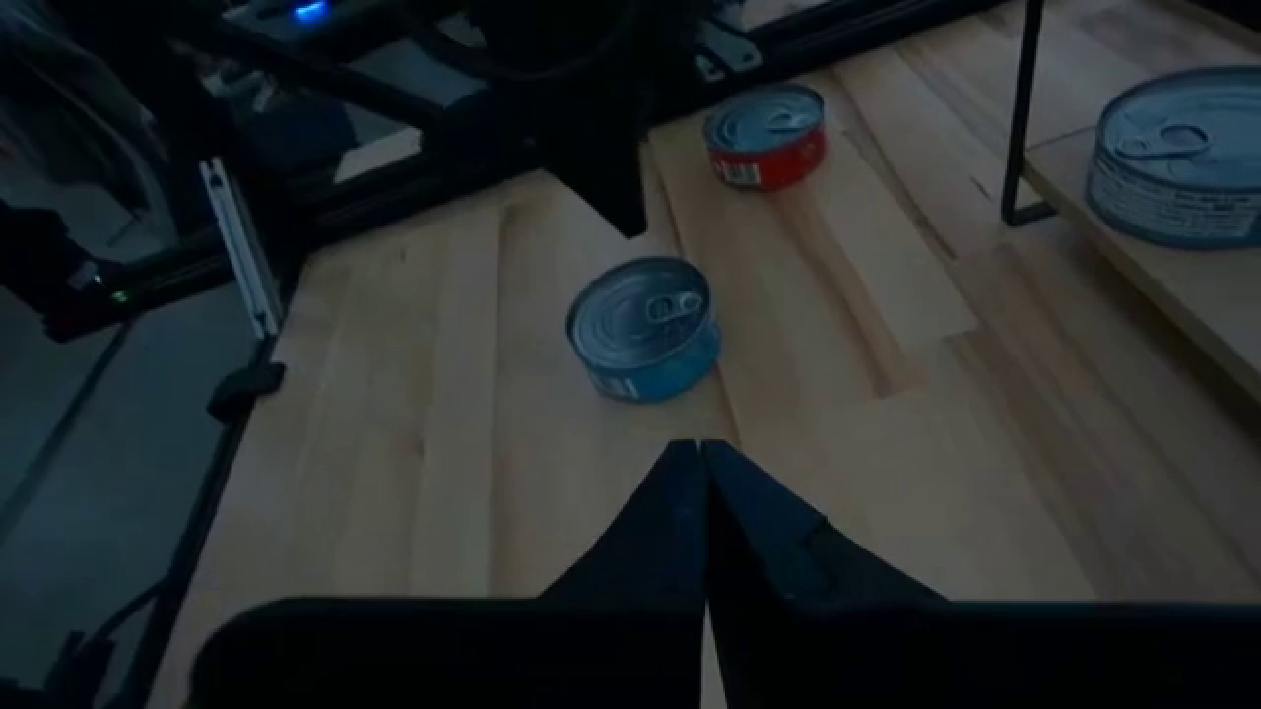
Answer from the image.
the red tin width across (cm): 8.0
distance from camera to the red tin (cm): 44.2
